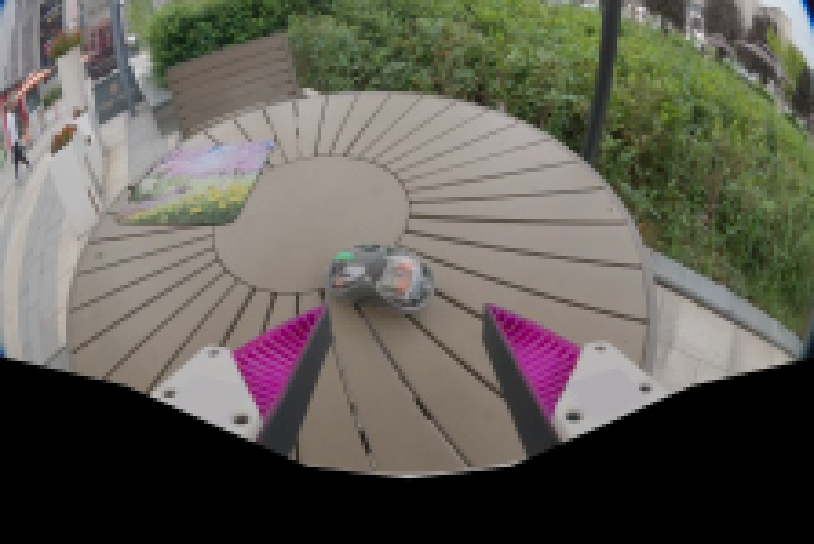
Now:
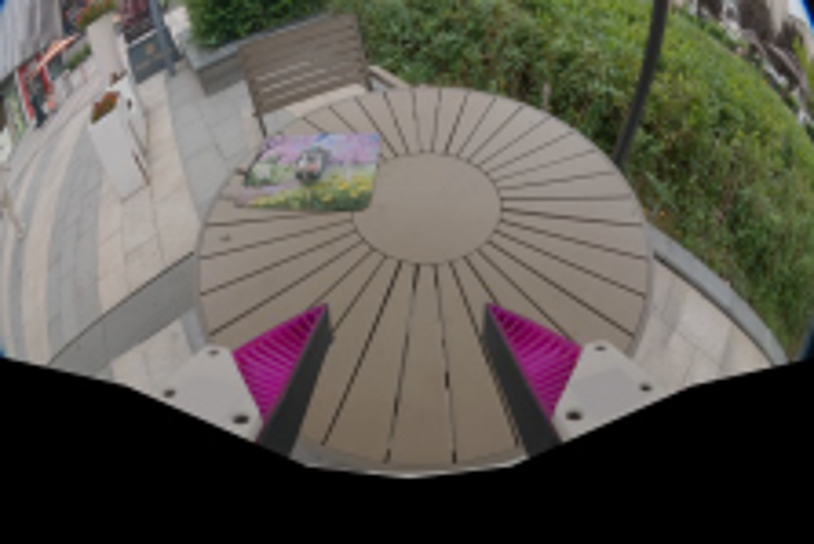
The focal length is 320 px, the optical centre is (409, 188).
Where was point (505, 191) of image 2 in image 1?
[416, 193]
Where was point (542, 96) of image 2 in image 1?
hidden
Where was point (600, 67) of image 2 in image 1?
[558, 77]
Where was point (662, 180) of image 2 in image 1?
[638, 188]
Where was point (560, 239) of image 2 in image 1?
[492, 249]
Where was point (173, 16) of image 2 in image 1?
[140, 57]
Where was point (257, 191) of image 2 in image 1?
[137, 206]
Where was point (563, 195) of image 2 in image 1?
[503, 192]
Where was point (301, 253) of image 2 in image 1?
[154, 273]
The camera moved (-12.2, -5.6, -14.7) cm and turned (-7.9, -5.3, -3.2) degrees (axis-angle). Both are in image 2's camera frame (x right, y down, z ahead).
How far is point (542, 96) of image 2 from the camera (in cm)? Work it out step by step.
Match in image 1: hidden, so can't triangulate
Depth by eye ≈ 187.3 cm
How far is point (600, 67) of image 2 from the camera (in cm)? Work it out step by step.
Match in image 1: (558, 77)
Lens distortion: too large to triangulate
Depth by eye ≈ 144.9 cm
